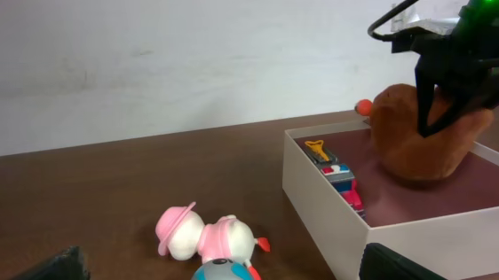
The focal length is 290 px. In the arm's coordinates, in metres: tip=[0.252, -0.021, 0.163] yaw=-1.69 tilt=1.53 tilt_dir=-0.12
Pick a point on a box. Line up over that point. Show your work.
Box: pixel (455, 240)
Spot straight below the gripper: below the picture
Offset right in the picture ≈ 0.176 m
Offset up in the picture ≈ 0.101 m
Picture right, in the arm's axes = (cos(yaw), sin(yaw)) = (cos(-1.69), sin(-1.69)) = (-0.119, -0.993)
Picture up, in the arm's axes = (-sin(yaw), cos(yaw)) = (0.993, -0.119)
Move = offset right × picture right + offset up × picture up = 0.176 × (-0.119, -0.993) + 0.101 × (0.993, -0.119) = (0.079, -0.187) m
Goal = tip + move = (0.252, -0.021) + (0.079, -0.187) = (0.331, -0.208) m
Length of the move = √(0.079² + (-0.187)²) = 0.203 m
Lined up to begin with (within 0.02 m)? 0.203 ≥ 0.02, so no
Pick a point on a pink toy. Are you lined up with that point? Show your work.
Pink toy: pixel (222, 240)
Spot straight below the gripper: below the picture
Offset right in the picture ≈ -0.012 m
Offset up in the picture ≈ 0.143 m
Picture right, in the arm's axes = (cos(yaw), sin(yaw)) = (cos(-1.69), sin(-1.69)) = (-0.119, -0.993)
Picture up, in the arm's axes = (-sin(yaw), cos(yaw)) = (0.993, -0.119)
Move = offset right × picture right + offset up × picture up = -0.012 × (-0.119, -0.993) + 0.143 × (0.993, -0.119) = (0.143, -0.005) m
Goal = tip + move = (0.252, -0.021) + (0.143, -0.005) = (0.395, -0.026) m
Length of the move = √(0.143² + (-0.005)²) = 0.143 m
Lined up (within 0.02 m)? 0.143 ≥ 0.02, so no
